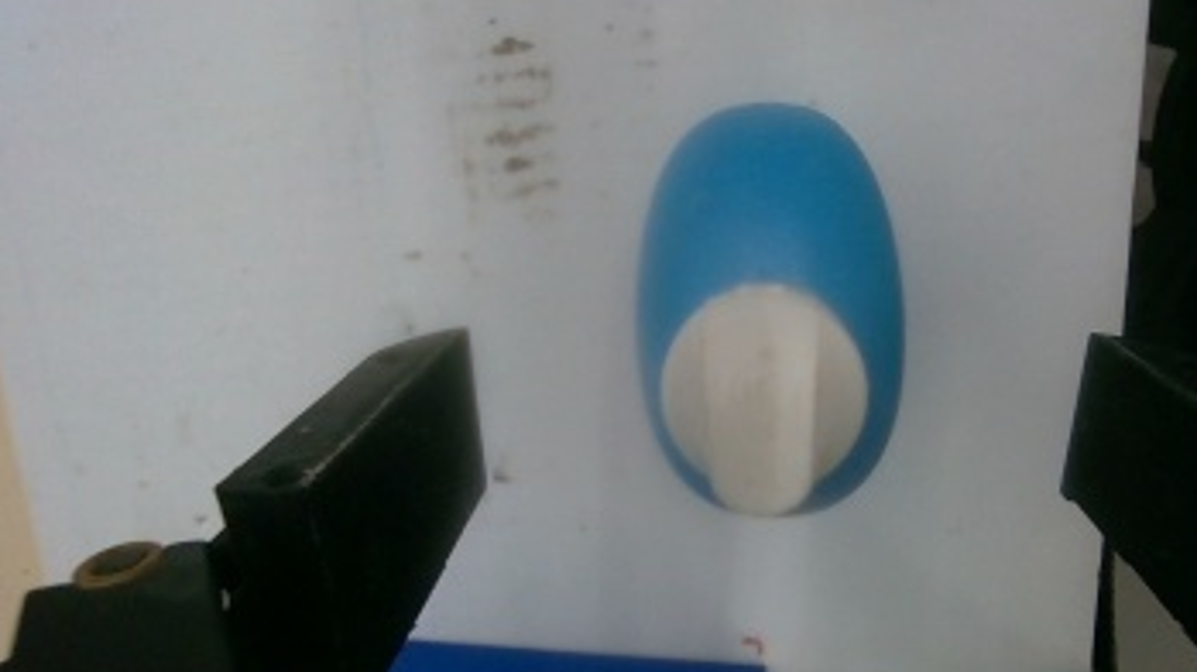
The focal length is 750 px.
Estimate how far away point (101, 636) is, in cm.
5.8
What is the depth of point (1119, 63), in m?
0.272
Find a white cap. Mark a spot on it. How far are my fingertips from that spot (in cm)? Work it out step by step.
Where the fingertips would meet: at (763, 396), depth ≈ 11.4 cm
White cap: at (763, 396), depth ≈ 11.1 cm
Forward = object depth - fingertip depth = 11.1 - 11.4 = -0.3 cm
Right of the fingertips ≈ 0.0 cm
Down from the fingertips ≈ 0.0 cm
Straight-line distance = √(forward² + right² + down²) = √((-0.3)² + 0.0² + 0.0²) = 0.3 cm
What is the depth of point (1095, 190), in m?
0.282
